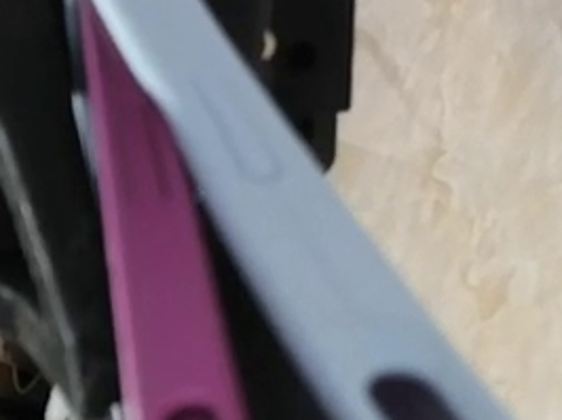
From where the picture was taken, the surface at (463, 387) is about 74 millimeters away.
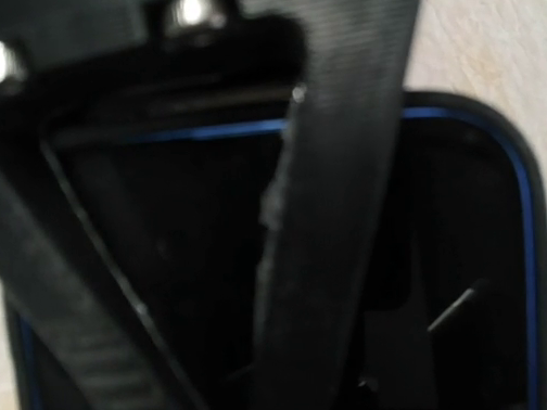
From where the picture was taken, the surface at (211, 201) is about 72 millimeters away.
